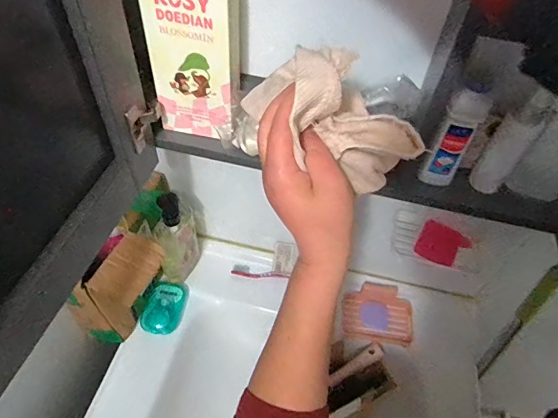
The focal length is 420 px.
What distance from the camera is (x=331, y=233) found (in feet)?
1.087

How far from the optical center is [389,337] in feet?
2.391

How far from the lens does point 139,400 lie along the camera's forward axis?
2.122ft

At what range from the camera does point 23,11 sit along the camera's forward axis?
372 mm

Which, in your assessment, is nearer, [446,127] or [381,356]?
[446,127]

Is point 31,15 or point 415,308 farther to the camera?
point 415,308

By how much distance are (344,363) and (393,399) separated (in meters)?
0.096

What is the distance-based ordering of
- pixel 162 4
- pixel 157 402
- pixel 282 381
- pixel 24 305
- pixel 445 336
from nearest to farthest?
pixel 282 381 < pixel 24 305 < pixel 162 4 < pixel 157 402 < pixel 445 336

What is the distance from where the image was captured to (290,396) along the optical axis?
333 mm

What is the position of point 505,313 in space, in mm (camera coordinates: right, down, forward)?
(390, 181, 715)

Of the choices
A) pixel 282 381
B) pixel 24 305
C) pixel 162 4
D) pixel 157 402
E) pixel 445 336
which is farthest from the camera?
pixel 445 336

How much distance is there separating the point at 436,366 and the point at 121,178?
1.921 feet

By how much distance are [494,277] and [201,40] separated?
0.612 metres

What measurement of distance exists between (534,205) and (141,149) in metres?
0.469

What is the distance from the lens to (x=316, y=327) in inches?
13.35

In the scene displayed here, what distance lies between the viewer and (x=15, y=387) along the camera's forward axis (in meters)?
0.603

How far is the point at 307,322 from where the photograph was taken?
1.107 ft

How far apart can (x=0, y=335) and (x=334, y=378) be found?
506 mm

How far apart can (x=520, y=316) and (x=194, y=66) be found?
0.558 metres

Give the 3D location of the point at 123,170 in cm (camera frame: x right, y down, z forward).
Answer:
(-17.7, -4.4, 47.6)

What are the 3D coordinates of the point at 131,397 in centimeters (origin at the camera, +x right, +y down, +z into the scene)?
(-22.9, 29.2, 64.7)

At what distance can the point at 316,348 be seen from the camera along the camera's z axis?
34.1 centimetres
